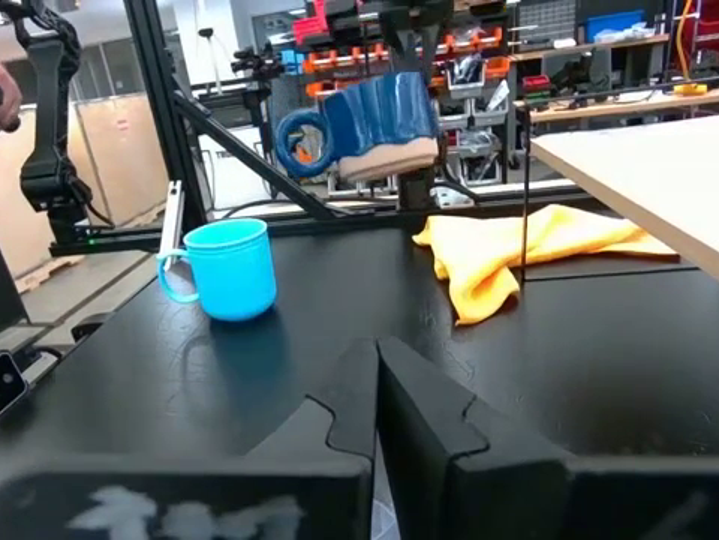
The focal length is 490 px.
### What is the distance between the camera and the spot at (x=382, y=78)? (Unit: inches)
Looks like 18.3 inches.

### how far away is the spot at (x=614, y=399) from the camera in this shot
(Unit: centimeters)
I'd say 34.4 centimeters.

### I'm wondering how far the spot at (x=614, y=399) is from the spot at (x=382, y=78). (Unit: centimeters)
Close to 33.5 centimeters.

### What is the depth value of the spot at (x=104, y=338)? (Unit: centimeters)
Looks like 50.9 centimeters.

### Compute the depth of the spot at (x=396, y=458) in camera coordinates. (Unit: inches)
Its depth is about 3.3 inches.

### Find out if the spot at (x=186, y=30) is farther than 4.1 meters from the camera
nope

